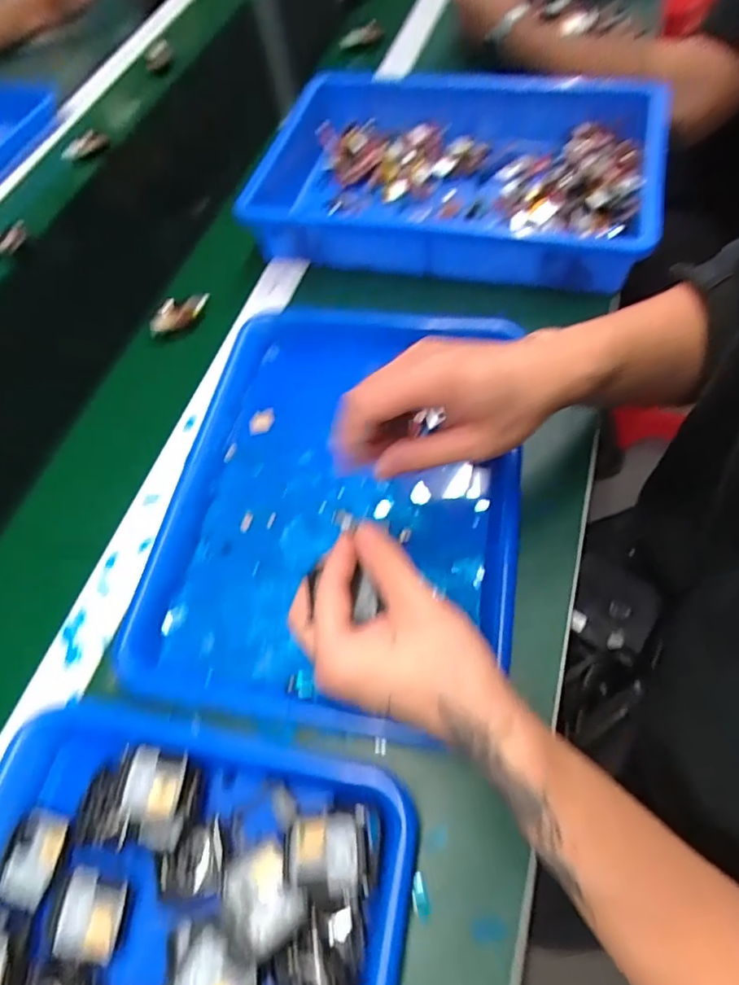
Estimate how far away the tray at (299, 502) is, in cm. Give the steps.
Edges: (324, 309), (324, 731)
Actual size ≈ 31.6 cm
Size in pixels = 731 - 309 = 422 px
Focal length ≈ 560 px
Distance from the camera = focal length * actual size / size in pixels = 560 * 31.6 / 422 = 41.9 cm
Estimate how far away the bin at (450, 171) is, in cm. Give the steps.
Edges: (243, 187), (664, 220)
Actual size ≈ 42.4 cm
Size in pixels = sqrt((664 - 243)^2 + (220 - 187)^2) = 422 px
Distance from the camera = focal length * actual size / size in pixels = 560 * 42.4 / 422 = 56.3 cm
